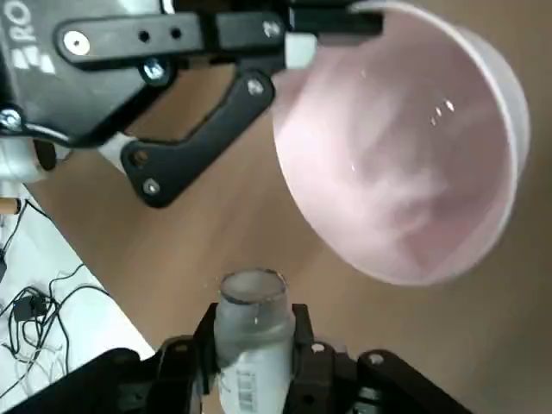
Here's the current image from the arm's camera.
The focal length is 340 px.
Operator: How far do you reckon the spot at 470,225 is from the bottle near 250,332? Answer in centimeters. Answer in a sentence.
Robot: The bottle near 250,332 lies at a distance from the spot at 470,225 of about 11.6 cm.
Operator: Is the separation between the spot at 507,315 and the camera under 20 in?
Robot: Yep.
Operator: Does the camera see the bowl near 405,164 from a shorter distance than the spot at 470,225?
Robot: Nope.
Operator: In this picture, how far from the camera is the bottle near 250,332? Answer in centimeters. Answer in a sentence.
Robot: Measured from the camera, the bottle near 250,332 is 12.2 cm away.
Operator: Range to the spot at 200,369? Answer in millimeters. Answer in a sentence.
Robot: Looking through the camera, the spot at 200,369 is about 112 mm away.
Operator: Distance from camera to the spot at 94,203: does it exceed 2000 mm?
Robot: Nope.
